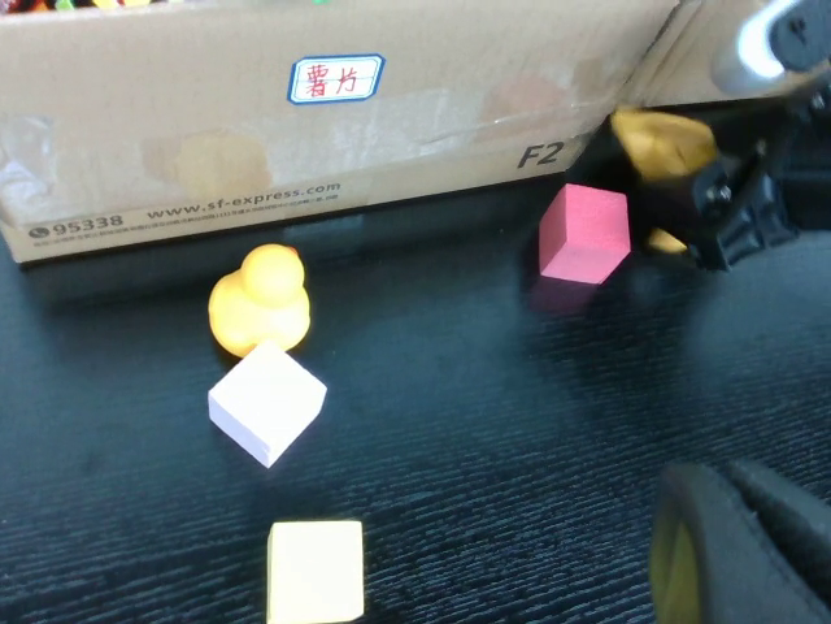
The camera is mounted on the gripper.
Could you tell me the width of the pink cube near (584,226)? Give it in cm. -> 5.1 cm.
